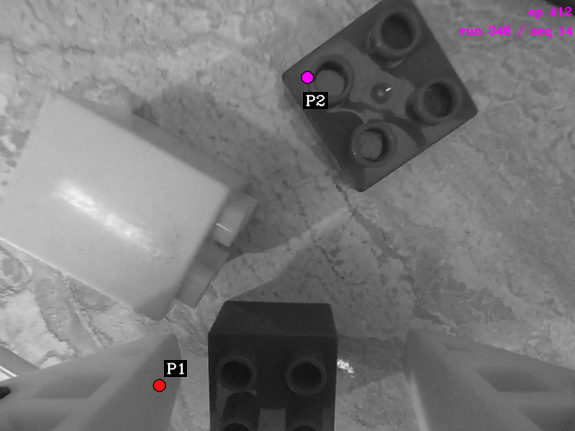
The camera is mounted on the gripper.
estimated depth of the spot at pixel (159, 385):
80 mm.
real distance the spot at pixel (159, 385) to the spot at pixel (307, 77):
77 mm.
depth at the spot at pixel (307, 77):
75 mm.
